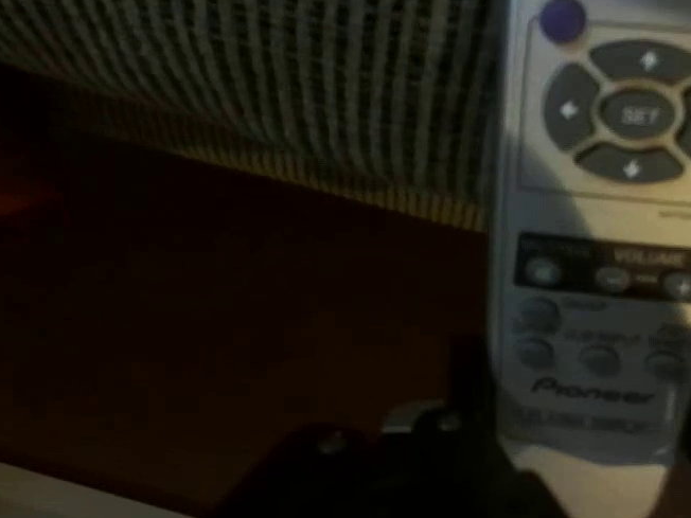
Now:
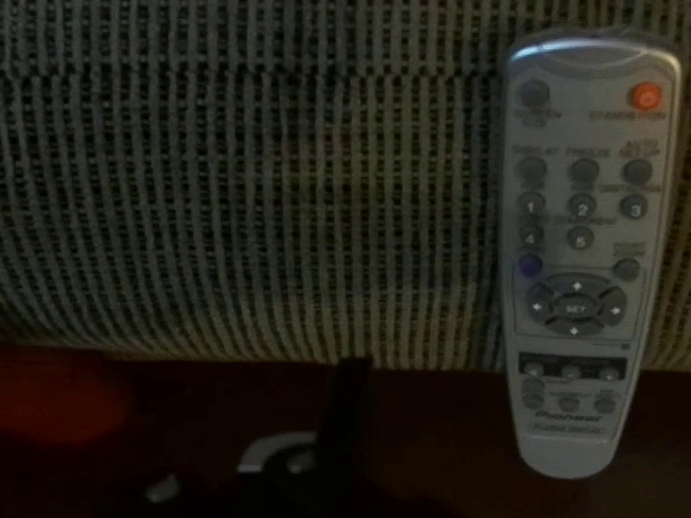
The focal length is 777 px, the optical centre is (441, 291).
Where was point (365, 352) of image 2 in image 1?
[295, 119]
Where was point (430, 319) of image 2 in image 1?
[396, 75]
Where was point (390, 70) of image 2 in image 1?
out of view
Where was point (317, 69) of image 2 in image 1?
out of view
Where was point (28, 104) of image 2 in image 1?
out of view
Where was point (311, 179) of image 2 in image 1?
out of view
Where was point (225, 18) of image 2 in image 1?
out of view
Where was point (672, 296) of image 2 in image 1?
out of view
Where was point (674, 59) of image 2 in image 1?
out of view
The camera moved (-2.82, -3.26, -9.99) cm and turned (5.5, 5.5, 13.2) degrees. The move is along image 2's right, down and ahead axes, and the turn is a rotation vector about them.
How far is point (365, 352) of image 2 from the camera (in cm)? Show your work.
In image 1: (295, 119)
Lens distortion: small
With the camera's turn undone = (295, 119) rotated by (-5.5, -5.5, -13.2) degrees = (192, 239)
Parallax in x = 192 - 365 = -173 px
Pixels from centre = 192 - 441 = -249 px
Depth = (focal length · move right - pixels from centre · move ahead) / parallax = (777 · (-2.82) - (-249) · (-9.99)) / (-173) = (-2191.14 - 2487.51) / (-173) = -4678.65 / (-173) = 27.0 cm
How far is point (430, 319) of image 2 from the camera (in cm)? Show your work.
In image 1: (396, 75)
Lens distortion: small
With the camera's turn undone = (396, 75) rotated by (-5.5, -5.5, -13.2) degrees = (283, 175)
Parallax in x = 283 - 430 = -147 px
Pixels from centre = 283 - 441 = -158 px
Depth = (focal length · move right - pixels from centre · move ahead) / parallax = (777 · (-2.82) - (-158) · (-9.99)) / (-147) = (-2191.14 - 1578.42) / (-147) = -3769.56 / (-147) = 25.6 cm
